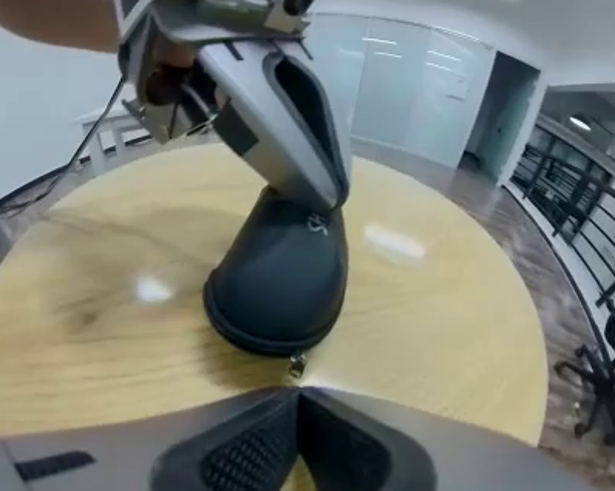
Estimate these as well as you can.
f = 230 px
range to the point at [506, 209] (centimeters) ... 272.4
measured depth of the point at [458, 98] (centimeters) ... 340.0
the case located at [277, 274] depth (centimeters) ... 10.9
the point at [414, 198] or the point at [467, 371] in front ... point at [467, 371]
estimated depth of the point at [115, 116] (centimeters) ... 72.0
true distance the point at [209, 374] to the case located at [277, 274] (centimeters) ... 6.8
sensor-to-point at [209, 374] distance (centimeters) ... 10.9
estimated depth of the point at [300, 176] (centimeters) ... 11.8
